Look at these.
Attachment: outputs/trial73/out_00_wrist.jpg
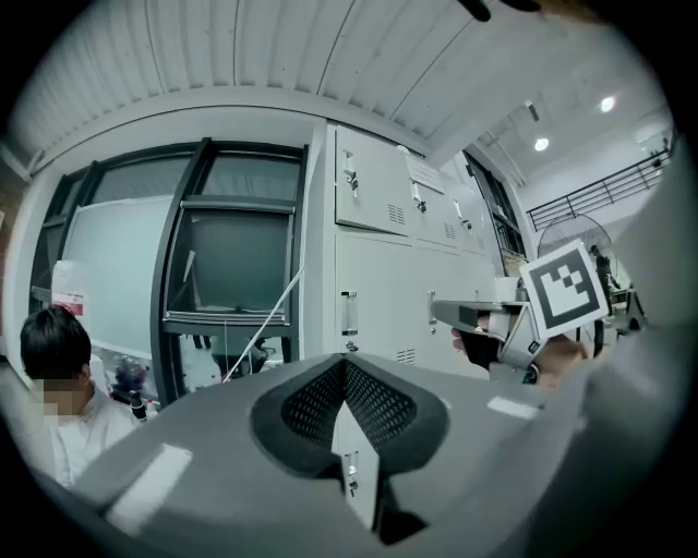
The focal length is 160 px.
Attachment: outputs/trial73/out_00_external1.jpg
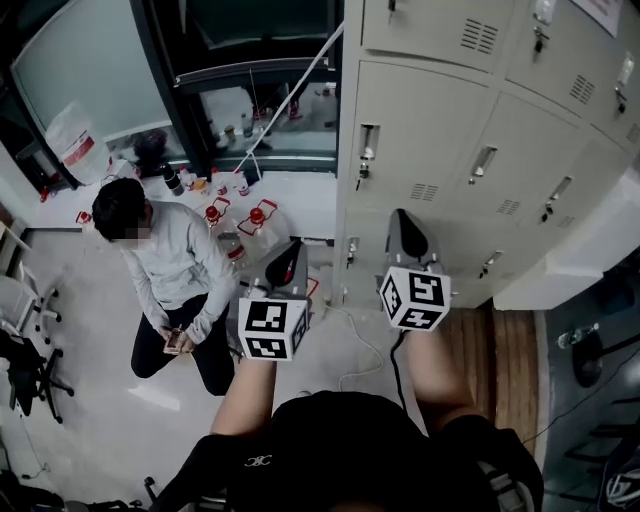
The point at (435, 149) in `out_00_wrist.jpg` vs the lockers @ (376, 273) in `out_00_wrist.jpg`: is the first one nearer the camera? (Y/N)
N.
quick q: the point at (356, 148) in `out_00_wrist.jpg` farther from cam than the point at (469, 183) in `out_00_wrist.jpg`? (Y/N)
N.
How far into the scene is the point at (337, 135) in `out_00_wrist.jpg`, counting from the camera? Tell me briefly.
That's 48.1cm.
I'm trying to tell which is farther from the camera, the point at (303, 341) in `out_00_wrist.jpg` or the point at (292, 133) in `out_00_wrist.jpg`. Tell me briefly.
The point at (292, 133) in `out_00_wrist.jpg` is the more distant one.
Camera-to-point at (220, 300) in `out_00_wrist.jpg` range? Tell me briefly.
Roughly 100.7cm from the viewpoint.
